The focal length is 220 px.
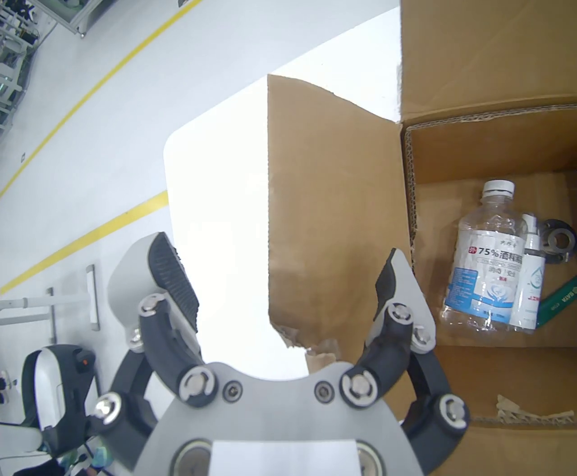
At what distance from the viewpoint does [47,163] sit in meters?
2.07

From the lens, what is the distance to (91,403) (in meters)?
1.31

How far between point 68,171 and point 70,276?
0.98 metres

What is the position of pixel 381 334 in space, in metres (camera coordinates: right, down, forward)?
(0.037, 0.034, 0.078)

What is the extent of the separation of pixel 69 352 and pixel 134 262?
6.531ft

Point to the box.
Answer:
(336,198)

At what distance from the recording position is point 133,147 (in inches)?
60.92

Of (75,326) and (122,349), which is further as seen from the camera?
(75,326)

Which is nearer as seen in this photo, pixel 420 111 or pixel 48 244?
pixel 420 111

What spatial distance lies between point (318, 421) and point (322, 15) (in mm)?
1659

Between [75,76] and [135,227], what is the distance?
217.7 cm

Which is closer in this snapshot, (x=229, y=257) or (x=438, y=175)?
(x=438, y=175)

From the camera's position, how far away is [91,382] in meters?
1.34

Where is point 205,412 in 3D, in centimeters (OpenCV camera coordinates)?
(-1.9, 4.4, 5.3)

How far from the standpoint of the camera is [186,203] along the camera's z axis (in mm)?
469

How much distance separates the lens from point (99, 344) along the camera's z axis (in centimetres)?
144.7

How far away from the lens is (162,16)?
162.2 centimetres

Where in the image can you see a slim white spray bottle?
[528,279]

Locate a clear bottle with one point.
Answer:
(489, 258)

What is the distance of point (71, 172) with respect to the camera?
72.74 inches
